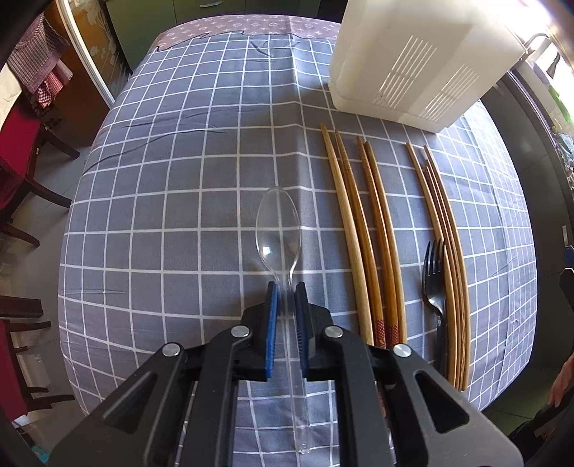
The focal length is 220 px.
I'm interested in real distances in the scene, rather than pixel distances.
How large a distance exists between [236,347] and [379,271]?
0.109 metres

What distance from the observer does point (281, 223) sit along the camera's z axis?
140 millimetres

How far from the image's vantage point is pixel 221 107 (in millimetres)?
159

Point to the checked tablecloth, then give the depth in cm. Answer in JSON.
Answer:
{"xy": [179, 216], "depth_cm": 13.4}

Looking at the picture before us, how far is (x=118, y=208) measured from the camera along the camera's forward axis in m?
0.130

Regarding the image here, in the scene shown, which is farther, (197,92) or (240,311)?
(197,92)

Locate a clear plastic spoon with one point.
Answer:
(278,230)

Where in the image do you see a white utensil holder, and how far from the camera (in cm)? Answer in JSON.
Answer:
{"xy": [420, 68], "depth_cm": 10.5}

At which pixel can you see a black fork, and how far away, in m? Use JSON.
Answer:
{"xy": [433, 277], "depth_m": 0.141}

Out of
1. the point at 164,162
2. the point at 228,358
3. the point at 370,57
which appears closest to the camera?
the point at 228,358

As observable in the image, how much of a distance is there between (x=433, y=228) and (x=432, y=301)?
0.060 meters

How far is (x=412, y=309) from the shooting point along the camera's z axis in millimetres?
136

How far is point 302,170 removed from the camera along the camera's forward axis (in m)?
0.151

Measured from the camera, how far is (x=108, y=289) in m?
0.116

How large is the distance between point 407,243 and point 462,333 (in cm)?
10.2

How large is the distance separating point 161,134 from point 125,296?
0.128m

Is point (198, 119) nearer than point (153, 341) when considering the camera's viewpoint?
No

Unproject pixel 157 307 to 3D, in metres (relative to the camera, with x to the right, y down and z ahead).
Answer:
(-0.082, 0.046, 0.119)

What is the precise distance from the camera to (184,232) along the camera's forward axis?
0.433 feet

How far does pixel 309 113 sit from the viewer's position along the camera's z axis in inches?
6.50

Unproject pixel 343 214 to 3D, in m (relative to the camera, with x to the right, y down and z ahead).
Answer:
(0.039, -0.014, 0.144)
